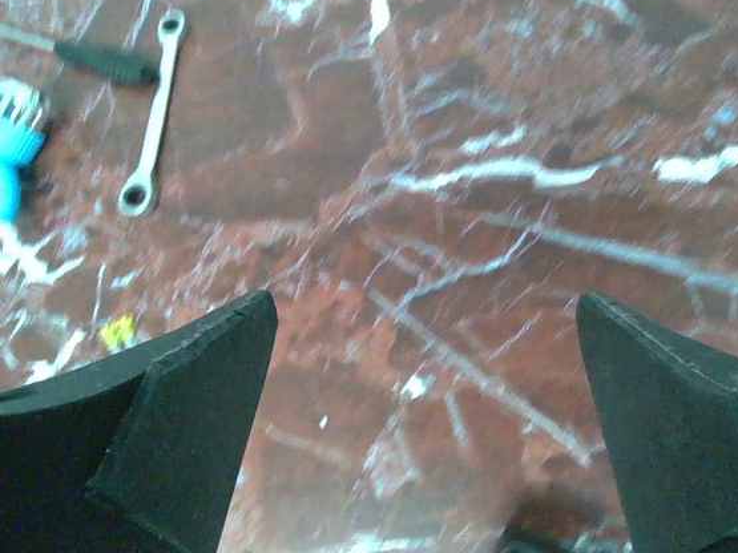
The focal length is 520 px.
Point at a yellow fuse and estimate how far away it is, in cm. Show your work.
Location: (120, 332)
Endpoints: (101, 342), (135, 325)
Span in the image = sqrt((135 - 101)^2 + (342 - 325)^2) = 38 px
Actual span: about 2.2 cm
Depth = focal length * actual span / span in the image = 520 * 2.2 / 38 = 30.1 cm
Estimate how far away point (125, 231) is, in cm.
31.6
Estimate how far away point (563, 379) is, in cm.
25.7
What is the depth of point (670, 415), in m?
0.090
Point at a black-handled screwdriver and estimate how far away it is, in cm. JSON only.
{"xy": [123, 67], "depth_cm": 33.0}
